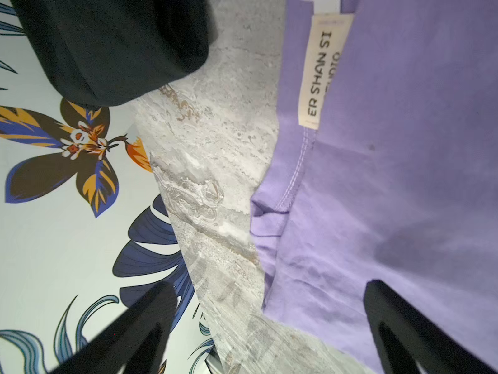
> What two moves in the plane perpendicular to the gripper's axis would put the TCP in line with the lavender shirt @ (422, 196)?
Right: 6.2cm and up: 4.2cm.
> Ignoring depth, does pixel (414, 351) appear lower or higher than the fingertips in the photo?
Lower.
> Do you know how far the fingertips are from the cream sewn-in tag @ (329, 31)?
Around 10.6cm.
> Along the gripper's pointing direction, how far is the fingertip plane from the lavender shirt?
Around 1.0cm.
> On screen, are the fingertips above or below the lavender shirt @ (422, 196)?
Below.
